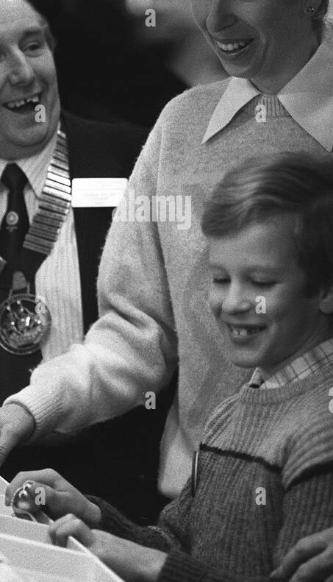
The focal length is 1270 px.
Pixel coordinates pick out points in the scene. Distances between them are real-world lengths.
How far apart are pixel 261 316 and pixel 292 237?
14cm

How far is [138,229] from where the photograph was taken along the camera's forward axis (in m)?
2.23

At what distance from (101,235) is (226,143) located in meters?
0.29

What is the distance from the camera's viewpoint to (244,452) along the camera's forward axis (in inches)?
82.9

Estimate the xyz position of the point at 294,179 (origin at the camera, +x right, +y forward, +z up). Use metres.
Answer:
(0.21, 2.09, 0.18)

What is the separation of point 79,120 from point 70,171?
0.09m

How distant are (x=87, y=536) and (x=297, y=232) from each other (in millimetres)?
617

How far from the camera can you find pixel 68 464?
2.28 m

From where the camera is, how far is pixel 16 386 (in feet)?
7.64

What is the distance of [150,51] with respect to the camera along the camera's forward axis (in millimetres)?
2213

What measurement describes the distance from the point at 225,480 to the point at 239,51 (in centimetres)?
71

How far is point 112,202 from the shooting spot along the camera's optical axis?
7.40ft

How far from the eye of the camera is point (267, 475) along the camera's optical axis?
80.4 inches

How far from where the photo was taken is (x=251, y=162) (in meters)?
2.13

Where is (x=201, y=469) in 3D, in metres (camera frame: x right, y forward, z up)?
(0.06, 2.17, -0.30)

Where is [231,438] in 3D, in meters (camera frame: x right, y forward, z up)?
(0.11, 2.14, -0.25)

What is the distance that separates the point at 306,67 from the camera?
2.11m

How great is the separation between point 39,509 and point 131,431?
21 cm
